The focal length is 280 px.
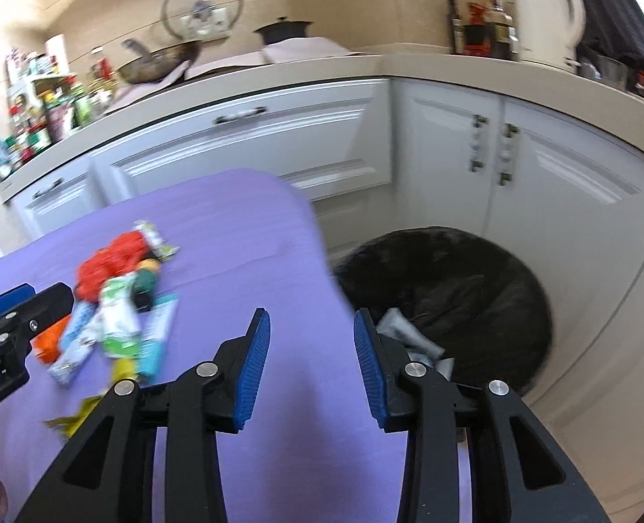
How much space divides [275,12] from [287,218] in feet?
3.725

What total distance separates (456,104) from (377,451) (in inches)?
23.71

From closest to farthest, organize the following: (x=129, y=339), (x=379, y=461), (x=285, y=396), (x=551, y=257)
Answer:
(x=379, y=461), (x=285, y=396), (x=129, y=339), (x=551, y=257)

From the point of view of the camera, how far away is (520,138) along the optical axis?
36.1cm

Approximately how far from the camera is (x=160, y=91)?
52.1 cm

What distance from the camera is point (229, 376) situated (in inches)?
2.99

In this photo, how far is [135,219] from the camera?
34.9 centimetres

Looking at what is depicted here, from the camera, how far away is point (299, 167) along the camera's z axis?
68.5 centimetres

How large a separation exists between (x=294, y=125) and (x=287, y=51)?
0.256 m

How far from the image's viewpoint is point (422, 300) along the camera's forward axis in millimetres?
408

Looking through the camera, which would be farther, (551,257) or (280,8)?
(280,8)

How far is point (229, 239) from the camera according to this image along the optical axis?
275mm

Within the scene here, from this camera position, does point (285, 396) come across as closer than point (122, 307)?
Yes

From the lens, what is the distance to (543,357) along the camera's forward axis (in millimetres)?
199

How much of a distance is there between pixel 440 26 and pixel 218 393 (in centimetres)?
105.6

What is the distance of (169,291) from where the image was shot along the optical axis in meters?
0.224

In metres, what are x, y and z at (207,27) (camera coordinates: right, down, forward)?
(-0.435, -0.895, 0.735)

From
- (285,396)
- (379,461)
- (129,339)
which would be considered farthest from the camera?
(129,339)

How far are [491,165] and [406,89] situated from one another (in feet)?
1.013

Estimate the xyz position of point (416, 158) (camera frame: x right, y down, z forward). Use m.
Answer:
(0.253, -0.269, 0.682)

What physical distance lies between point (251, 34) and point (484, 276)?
1203mm

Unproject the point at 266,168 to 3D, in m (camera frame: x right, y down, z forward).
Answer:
(-0.136, -0.227, 0.655)

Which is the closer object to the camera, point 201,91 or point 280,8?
point 201,91
